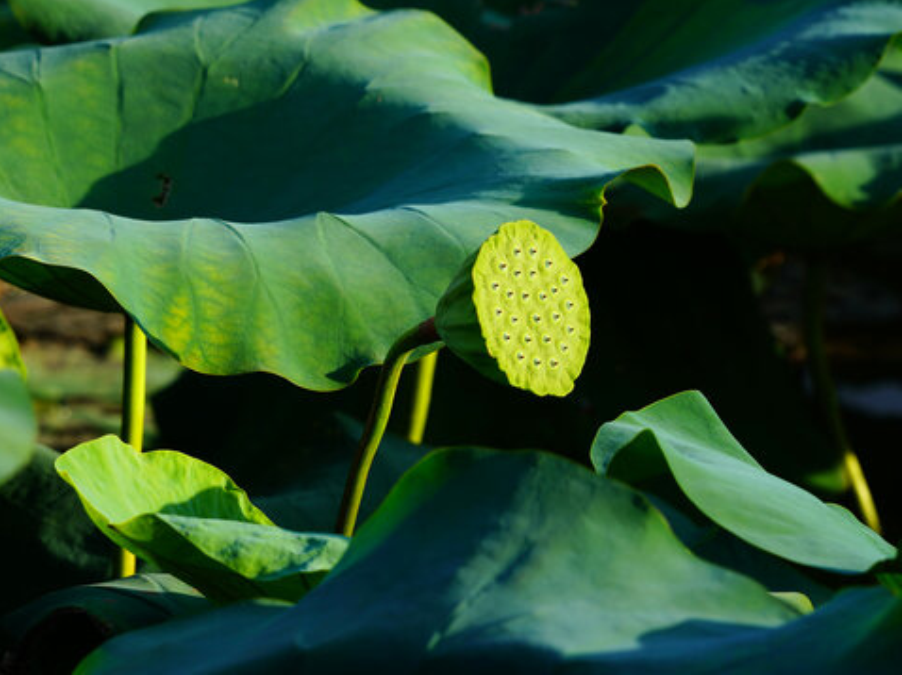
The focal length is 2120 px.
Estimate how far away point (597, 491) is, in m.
1.127
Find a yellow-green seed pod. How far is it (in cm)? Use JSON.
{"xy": [519, 310], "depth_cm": 121.9}
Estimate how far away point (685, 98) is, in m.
1.816
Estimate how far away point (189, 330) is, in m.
1.344
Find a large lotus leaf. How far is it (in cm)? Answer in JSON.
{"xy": [733, 483], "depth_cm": 122.5}
